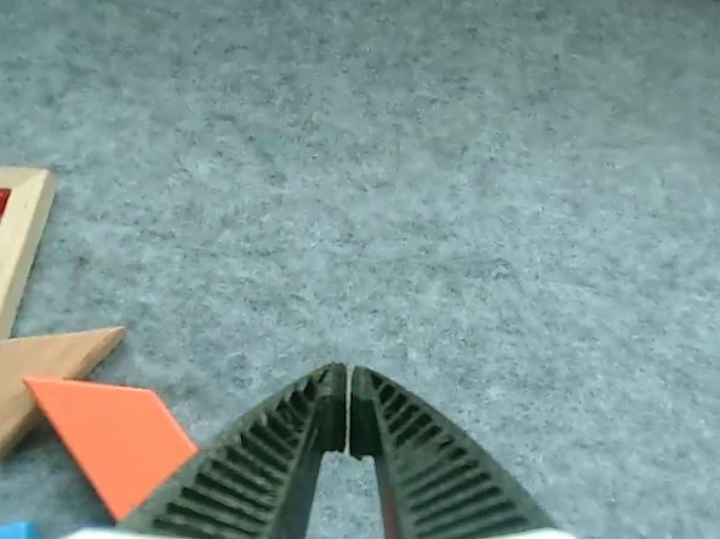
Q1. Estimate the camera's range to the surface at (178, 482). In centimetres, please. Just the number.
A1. 8.6

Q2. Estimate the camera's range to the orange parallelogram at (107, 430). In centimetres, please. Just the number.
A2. 15.1

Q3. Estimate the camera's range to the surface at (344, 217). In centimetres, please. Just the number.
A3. 21.4

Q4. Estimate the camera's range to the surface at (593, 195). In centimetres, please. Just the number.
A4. 23.4

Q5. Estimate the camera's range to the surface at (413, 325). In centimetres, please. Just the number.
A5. 19.4

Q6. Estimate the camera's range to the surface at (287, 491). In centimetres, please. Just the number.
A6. 8.9

